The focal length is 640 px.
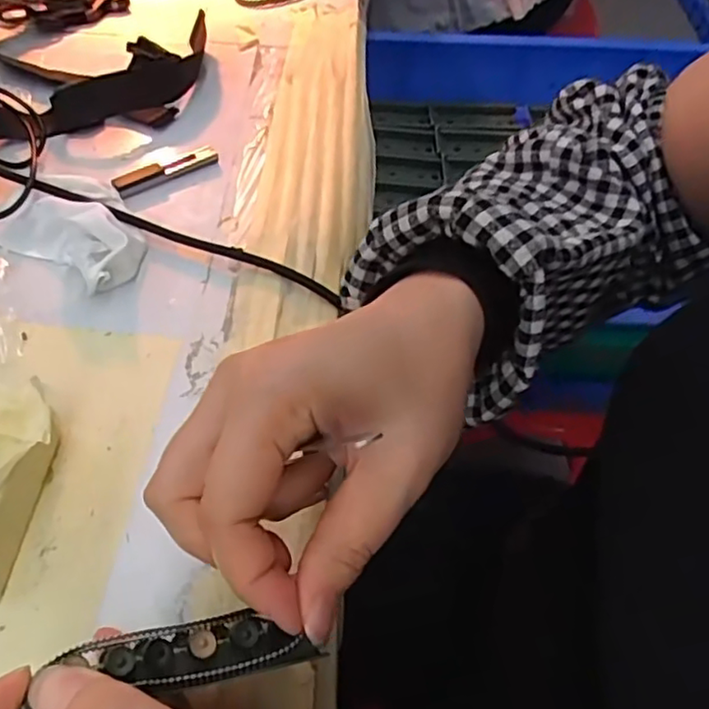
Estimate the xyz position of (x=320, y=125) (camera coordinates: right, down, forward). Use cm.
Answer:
(-2.7, -14.6, 43.2)

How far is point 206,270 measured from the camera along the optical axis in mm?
346

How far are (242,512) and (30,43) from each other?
0.464 metres

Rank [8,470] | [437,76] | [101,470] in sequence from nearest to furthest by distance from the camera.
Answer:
1. [8,470]
2. [101,470]
3. [437,76]

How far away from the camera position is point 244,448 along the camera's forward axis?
17.5 centimetres

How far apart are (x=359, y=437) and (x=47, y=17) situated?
0.465 metres

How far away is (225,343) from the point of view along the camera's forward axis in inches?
12.47

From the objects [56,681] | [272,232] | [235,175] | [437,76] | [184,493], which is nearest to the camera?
[56,681]

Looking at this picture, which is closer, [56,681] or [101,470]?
[56,681]

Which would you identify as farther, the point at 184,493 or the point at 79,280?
the point at 79,280

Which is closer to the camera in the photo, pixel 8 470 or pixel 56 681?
pixel 56 681

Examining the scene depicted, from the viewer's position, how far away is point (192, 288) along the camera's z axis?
338mm

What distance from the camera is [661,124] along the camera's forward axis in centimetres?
33.6

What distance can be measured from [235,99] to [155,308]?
19.7 centimetres

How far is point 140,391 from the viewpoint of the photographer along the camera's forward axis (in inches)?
11.53

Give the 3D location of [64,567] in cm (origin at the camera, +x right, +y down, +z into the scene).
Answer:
(-11.7, 8.5, 23.3)

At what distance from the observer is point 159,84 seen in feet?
1.413

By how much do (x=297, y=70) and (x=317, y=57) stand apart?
0.080 feet

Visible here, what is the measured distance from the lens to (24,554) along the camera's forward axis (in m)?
0.232

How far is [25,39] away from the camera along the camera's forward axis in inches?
18.76

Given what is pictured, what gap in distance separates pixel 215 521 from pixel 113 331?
0.173 m

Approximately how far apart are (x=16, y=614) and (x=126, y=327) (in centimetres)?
14.9

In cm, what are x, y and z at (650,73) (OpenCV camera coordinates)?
(13.9, -13.4, 35.1)
